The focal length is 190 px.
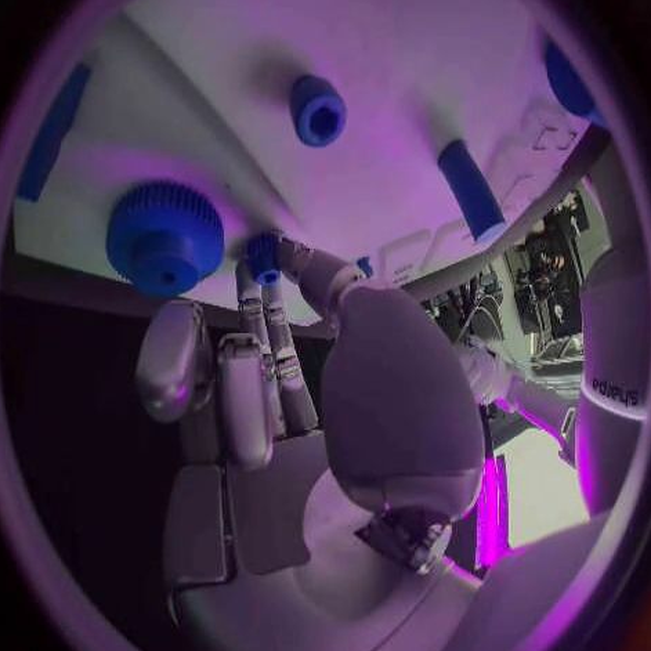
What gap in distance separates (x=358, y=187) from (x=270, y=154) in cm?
5.2

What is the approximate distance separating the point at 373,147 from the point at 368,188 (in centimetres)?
2.6

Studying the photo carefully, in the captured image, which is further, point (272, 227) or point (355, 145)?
point (272, 227)

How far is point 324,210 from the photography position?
4.29 inches

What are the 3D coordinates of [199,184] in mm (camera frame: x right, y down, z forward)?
(-59, -53, 66)

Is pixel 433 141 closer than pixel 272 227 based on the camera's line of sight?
Yes

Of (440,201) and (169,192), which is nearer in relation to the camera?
(169,192)

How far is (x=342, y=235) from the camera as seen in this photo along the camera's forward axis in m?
0.14

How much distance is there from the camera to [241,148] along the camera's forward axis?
0.06 metres

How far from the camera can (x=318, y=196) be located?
9.7cm

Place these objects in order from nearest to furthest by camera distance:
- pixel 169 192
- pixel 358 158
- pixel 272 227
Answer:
pixel 169 192 < pixel 358 158 < pixel 272 227

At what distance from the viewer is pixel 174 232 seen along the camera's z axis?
0.200 feet

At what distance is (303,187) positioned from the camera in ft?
0.29

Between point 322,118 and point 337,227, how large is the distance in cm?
9.2

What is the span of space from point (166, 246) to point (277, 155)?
5.7 centimetres

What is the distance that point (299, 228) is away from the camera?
12.1 centimetres

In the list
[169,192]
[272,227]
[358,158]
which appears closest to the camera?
[169,192]

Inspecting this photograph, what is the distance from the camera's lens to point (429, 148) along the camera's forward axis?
73 millimetres

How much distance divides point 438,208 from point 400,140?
82mm

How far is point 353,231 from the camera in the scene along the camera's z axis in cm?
13.6

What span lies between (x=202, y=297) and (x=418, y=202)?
7.53 inches

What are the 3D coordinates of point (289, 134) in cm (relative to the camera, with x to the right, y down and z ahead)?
(-1.4, -6.1, 5.9)

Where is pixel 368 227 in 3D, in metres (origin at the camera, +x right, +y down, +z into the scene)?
(0.033, -0.061, 0.135)
